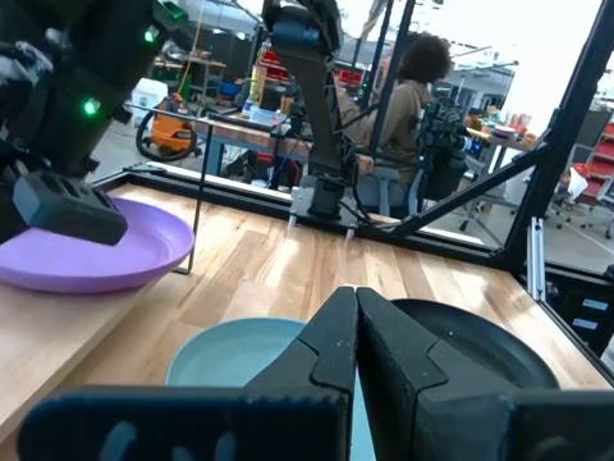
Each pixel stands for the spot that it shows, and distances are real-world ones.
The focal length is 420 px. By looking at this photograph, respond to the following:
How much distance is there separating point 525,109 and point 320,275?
4672mm

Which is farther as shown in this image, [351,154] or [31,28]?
[351,154]

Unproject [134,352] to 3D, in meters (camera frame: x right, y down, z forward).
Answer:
(-0.150, 0.107, 0.365)

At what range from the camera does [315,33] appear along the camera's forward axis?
1.539 ft

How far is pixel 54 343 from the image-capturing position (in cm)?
29.3

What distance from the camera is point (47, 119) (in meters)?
0.263

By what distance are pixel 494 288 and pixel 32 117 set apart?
0.662 meters

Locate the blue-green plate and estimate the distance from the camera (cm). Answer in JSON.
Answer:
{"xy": [229, 365], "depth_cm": 37.3}

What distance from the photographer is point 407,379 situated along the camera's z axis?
62 millimetres

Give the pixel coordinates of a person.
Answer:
(402, 109)

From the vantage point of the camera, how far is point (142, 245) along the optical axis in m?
0.450

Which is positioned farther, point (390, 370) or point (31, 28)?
point (31, 28)

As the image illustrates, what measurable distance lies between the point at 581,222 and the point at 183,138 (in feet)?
16.057

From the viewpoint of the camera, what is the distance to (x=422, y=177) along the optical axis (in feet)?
6.143

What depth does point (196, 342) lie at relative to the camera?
0.372 meters

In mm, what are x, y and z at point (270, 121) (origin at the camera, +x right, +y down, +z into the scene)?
(-175, -532, 2030)

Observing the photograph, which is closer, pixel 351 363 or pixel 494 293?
pixel 351 363

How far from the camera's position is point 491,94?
14.308 ft

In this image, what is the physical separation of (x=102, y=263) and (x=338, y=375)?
0.397 metres
